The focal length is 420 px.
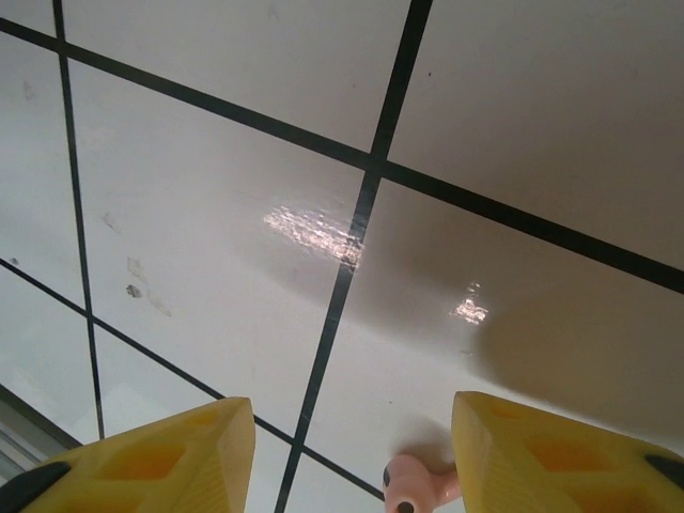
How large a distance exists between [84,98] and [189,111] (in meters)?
0.041

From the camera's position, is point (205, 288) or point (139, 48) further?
point (205, 288)

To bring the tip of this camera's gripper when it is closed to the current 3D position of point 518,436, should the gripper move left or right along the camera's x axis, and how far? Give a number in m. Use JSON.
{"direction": "right", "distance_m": 0.027}

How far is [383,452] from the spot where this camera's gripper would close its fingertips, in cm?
4.2

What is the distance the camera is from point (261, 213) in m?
0.111

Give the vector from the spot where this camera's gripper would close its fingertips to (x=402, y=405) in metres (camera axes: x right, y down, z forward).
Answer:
(0.015, 0.005, 0.023)

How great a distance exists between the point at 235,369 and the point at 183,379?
3.0 cm

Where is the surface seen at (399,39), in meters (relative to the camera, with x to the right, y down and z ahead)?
(0.011, -0.043, 0.080)

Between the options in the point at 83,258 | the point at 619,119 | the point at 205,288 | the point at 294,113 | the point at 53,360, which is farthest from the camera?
the point at 53,360

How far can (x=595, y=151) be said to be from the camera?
0.074 m

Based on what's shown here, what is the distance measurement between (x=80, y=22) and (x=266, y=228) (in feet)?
0.246

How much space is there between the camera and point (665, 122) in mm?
68

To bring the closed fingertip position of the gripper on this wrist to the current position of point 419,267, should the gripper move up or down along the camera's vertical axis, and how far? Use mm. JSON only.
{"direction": "up", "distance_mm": 33}

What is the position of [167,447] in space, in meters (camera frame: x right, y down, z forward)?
(-0.029, 0.031, 0.070)

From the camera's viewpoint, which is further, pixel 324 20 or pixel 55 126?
pixel 55 126

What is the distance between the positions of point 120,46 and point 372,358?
0.106 m

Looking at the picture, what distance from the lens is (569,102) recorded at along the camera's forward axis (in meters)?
0.072

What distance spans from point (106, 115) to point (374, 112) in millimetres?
84

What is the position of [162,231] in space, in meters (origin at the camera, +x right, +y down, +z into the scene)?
(-0.056, -0.009, 0.131)

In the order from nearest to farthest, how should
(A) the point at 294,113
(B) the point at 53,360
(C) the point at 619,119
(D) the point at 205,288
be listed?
1. (C) the point at 619,119
2. (A) the point at 294,113
3. (D) the point at 205,288
4. (B) the point at 53,360

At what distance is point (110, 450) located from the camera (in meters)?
0.067

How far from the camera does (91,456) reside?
0.066 m

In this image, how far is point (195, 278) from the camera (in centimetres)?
13.3

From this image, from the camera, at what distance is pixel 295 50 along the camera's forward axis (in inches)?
3.55

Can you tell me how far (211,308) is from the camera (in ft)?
0.442
